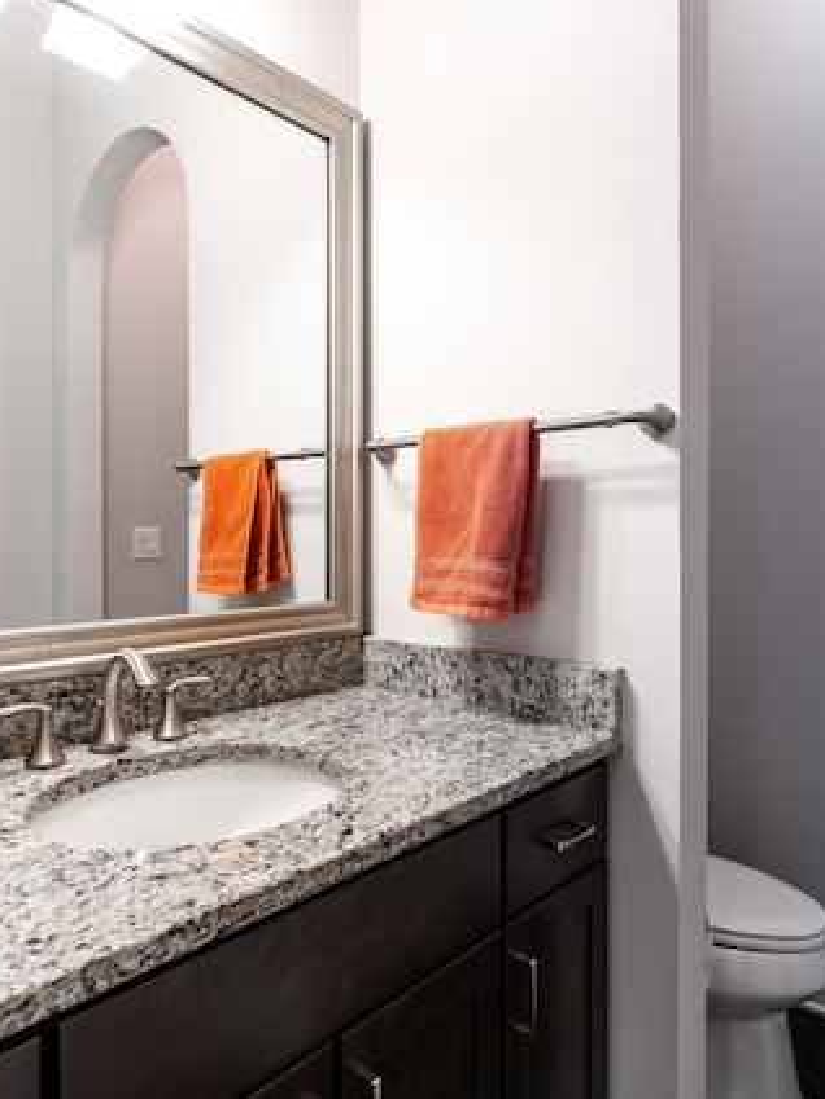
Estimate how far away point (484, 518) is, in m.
1.196
